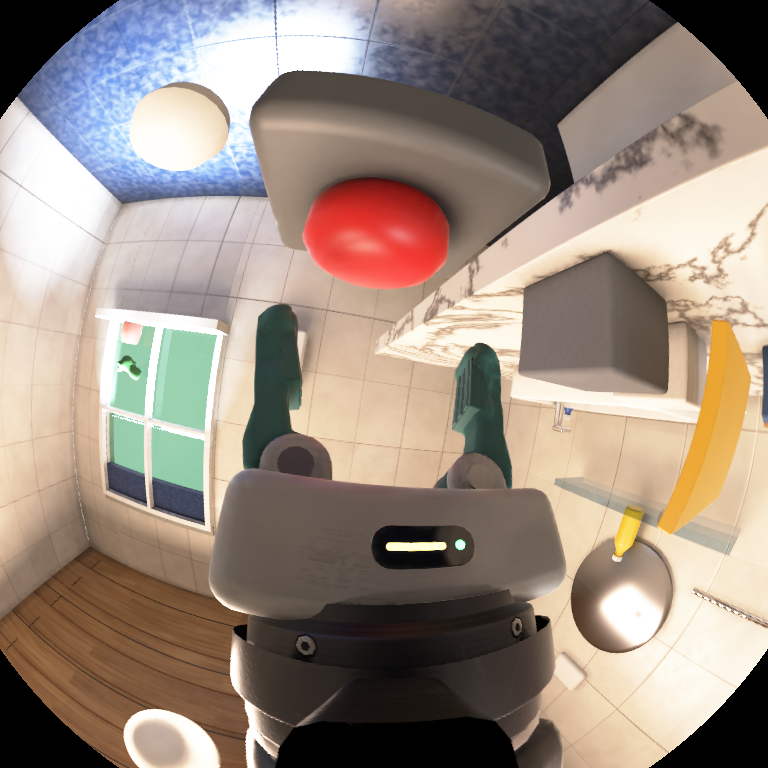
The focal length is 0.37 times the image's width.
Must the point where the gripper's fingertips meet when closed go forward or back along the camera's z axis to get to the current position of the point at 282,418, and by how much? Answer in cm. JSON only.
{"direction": "back", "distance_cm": 4.8}

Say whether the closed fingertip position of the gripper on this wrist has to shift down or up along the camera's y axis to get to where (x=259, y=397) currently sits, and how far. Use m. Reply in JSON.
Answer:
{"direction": "down", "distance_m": 0.023}

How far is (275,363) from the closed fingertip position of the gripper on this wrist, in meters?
0.051

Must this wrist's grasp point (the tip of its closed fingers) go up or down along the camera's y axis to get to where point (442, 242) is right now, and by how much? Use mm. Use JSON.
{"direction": "up", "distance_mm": 39}

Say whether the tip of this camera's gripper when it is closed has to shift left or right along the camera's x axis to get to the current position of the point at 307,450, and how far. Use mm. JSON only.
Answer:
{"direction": "left", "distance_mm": 18}

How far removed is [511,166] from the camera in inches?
2.83

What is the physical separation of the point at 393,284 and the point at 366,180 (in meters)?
0.053

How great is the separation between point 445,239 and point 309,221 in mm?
57

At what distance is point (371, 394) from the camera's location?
1455mm

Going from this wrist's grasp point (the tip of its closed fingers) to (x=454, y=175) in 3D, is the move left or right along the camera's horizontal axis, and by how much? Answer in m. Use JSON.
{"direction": "right", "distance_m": 0.026}

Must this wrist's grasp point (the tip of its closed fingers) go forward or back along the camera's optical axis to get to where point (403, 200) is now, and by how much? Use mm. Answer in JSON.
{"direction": "back", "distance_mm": 32}

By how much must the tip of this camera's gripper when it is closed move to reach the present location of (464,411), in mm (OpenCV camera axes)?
(30, 29, -23)

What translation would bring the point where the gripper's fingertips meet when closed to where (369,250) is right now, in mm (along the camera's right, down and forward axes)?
(-5, -33, -22)

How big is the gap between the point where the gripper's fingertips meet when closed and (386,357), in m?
1.352

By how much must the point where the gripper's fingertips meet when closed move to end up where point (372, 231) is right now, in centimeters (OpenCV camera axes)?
(-0.4, -3.7, -2.9)

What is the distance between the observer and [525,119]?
1.938 feet

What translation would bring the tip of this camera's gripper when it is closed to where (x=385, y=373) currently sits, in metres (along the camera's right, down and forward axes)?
(0.008, -0.036, 1.346)

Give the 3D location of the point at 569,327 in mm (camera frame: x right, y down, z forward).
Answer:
(141, -43, 179)

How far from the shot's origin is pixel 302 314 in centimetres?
138.2

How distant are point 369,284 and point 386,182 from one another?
55mm
